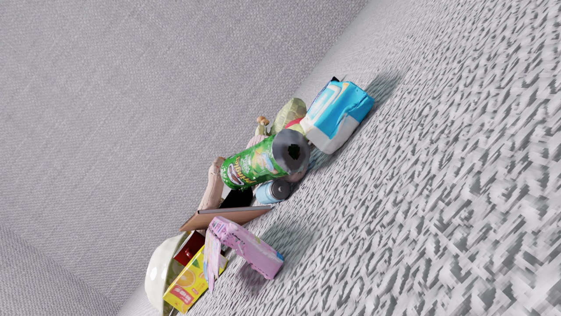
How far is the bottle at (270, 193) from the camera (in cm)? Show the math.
Opposite edges: (255, 196), (290, 186)
Actual span across the line of sight ≈ 6.9 cm
Span in the image = √((290 − 255)² + (196 − 186)²) = 36 px
Focal length ≈ 400 px
Depth = focal length × actual span / span in the image = 400 × 6.9 / 36 = 76.7 cm
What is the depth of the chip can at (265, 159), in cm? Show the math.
Opposite edges: (222, 179), (308, 144)
Actual span across the line of sight ≈ 16.4 cm
Span in the image = √((308 − 222)² + (179 − 144)²) = 93 px
Depth = focal length × actual span / span in the image = 400 × 16.4 / 93 = 70.5 cm
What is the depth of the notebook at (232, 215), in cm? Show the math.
Opposite edges: (179, 230), (272, 207)
Actual span across the line of sight ≈ 19.7 cm
Span in the image = √((272 − 179)² + (230 − 207)²) = 96 px
Depth = focal length × actual span / span in the image = 400 × 19.7 / 96 = 82.1 cm
